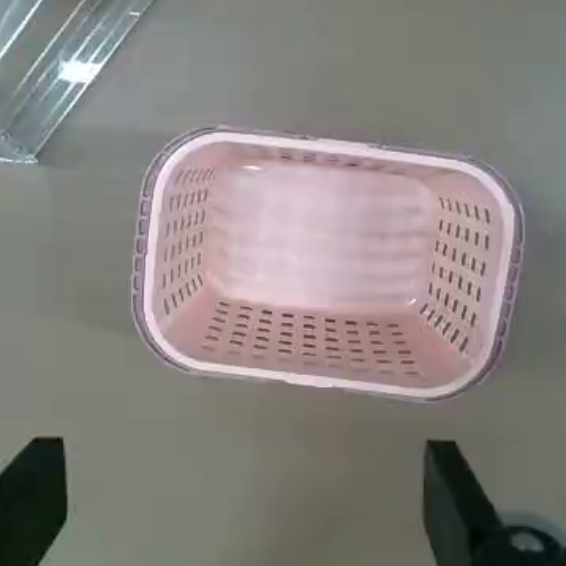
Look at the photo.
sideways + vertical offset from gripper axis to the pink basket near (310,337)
0.030 metres to the right, 0.088 metres down

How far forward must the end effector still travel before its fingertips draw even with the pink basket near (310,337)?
approximately 0.428 metres

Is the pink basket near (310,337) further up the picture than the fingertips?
yes

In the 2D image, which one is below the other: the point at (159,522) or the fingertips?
the point at (159,522)

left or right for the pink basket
right

